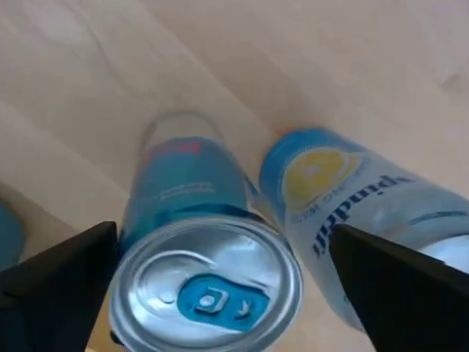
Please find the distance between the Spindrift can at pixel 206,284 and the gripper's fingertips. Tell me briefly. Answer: 3.0 centimetres.
